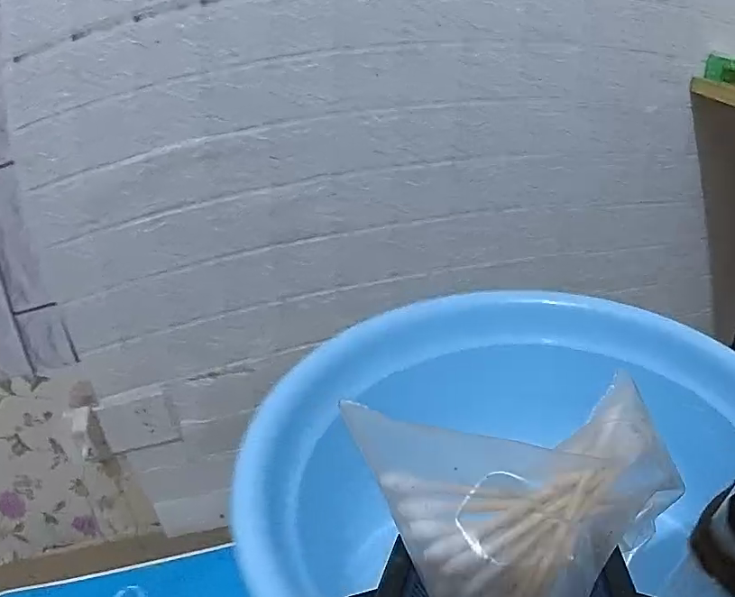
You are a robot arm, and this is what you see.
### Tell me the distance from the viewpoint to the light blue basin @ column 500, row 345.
around 30.5 centimetres

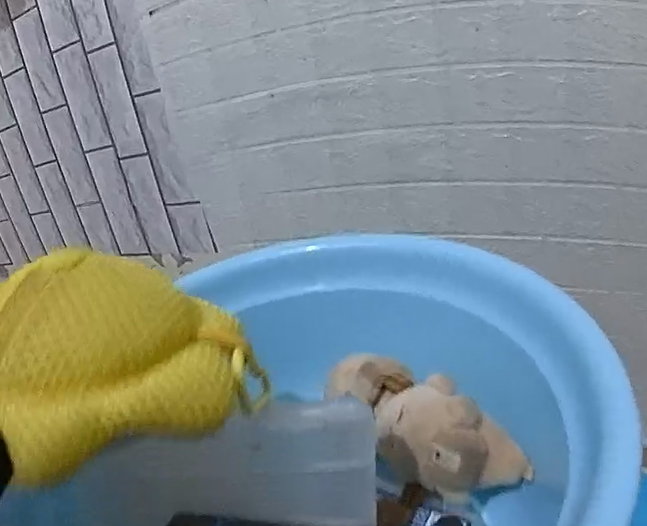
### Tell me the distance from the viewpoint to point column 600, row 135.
around 53.4 centimetres

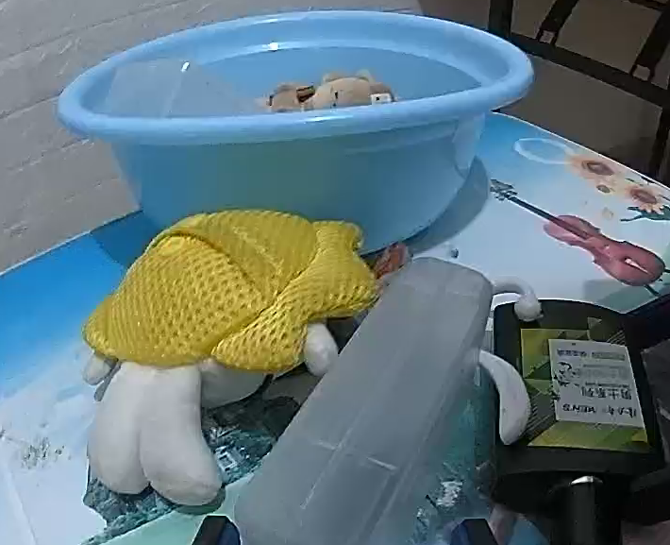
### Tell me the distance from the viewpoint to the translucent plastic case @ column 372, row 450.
around 12.6 centimetres

